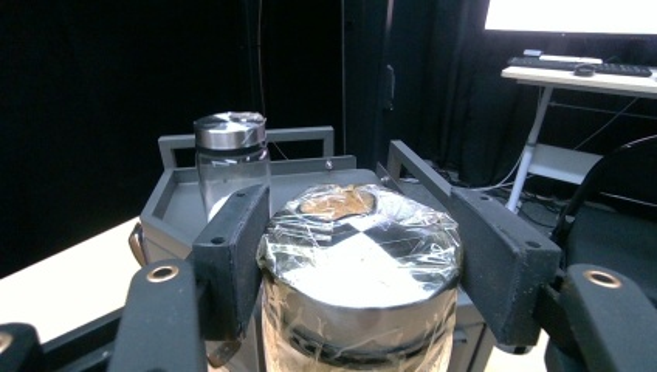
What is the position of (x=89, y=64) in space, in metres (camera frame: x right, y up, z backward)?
(-0.682, 0.347, -0.954)

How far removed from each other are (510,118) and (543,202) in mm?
552

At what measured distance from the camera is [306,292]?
0.227 ft

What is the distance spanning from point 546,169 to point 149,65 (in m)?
1.839

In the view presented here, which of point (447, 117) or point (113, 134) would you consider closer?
point (113, 134)

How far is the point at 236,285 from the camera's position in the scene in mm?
72

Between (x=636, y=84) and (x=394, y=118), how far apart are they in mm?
1094

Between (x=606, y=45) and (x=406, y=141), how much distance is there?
3.689 feet

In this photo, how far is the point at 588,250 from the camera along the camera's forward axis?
2.865ft

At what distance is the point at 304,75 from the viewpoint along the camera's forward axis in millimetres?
1462

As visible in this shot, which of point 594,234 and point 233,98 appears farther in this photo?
point 233,98

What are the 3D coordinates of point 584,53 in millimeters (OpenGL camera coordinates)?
(1294, 668, -1686)

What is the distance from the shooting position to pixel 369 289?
0.069 m

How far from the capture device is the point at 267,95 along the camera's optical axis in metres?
1.520

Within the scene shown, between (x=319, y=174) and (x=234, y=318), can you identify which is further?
(x=319, y=174)

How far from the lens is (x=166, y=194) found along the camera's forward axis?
14.49 inches

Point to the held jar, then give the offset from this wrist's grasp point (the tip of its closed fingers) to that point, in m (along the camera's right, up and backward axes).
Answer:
(360, 272), offset (-0.002, -0.012, 0.040)

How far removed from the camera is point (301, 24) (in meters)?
1.376
